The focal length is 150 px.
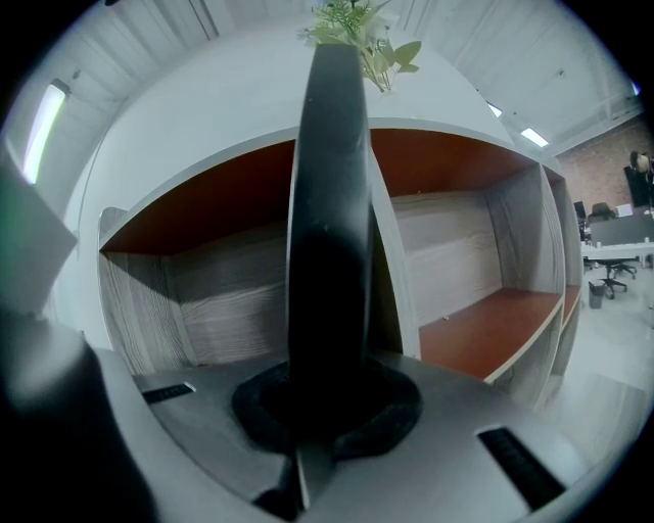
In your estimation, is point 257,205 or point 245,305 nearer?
point 257,205

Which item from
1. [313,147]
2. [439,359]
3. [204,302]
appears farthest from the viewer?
[204,302]

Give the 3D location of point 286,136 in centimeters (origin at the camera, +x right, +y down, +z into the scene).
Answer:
(-2.5, -7.6, 7.6)

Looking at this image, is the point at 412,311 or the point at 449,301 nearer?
the point at 412,311

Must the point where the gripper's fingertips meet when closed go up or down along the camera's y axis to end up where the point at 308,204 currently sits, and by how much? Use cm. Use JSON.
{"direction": "up", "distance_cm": 7.5}

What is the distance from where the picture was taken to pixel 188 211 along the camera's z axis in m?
0.111

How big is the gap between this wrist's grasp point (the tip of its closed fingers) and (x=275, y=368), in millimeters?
44

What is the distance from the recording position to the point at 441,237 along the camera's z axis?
0.685 feet

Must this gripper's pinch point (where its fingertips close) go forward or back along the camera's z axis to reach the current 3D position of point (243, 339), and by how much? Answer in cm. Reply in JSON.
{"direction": "forward", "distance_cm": 9.7}

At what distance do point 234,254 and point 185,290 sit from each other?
0.118m

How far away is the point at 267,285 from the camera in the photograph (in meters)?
0.208

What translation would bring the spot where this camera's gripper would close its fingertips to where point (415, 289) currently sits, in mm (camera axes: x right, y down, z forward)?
(134, -14, 100)

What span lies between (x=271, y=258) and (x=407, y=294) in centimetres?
18.1

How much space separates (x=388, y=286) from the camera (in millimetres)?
81

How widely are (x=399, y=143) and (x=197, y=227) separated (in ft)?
0.717

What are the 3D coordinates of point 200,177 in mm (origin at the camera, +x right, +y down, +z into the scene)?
(-86, -58, 79)

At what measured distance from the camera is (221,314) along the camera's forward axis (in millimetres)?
204

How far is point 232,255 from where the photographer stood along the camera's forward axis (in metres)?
0.207

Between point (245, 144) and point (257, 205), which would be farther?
point (257, 205)

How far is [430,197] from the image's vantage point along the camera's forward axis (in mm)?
210

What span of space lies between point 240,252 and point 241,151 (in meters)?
0.161

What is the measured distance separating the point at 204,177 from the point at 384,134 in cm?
12.5

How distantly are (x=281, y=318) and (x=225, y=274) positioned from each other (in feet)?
0.351

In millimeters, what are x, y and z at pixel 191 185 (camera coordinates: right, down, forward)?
(-97, -55, 82)

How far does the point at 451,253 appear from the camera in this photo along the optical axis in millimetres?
208

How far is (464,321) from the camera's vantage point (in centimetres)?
17.3

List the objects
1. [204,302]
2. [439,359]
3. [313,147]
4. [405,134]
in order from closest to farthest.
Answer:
[313,147]
[405,134]
[439,359]
[204,302]
